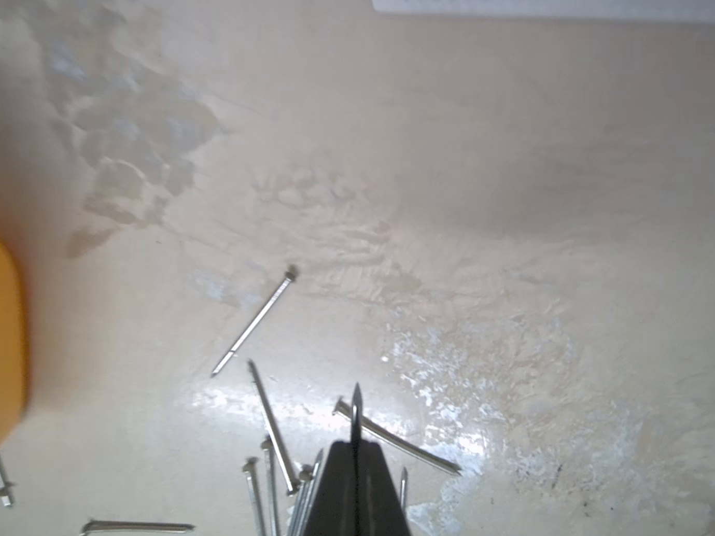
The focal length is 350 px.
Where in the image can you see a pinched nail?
(356,404)

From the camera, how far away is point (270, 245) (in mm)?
186

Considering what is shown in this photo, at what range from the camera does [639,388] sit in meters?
0.171

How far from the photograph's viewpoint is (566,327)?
0.172 m

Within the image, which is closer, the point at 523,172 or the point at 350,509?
the point at 350,509

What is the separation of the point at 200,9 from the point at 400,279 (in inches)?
6.37

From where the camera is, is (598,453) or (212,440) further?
(212,440)

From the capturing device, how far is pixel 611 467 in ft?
0.585

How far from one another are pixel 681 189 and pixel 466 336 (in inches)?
4.41

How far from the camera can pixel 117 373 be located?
211 mm

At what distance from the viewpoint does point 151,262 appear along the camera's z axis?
197 mm

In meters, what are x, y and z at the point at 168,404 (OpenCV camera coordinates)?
(-0.113, 0.076, 0.209)

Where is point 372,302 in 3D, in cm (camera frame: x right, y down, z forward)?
(0.8, 1.7, 18.3)

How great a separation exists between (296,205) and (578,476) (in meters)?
0.195

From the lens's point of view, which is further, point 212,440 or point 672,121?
point 212,440

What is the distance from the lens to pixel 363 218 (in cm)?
17.8

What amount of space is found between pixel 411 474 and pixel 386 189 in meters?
0.145

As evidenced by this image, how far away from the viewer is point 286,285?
0.615 ft
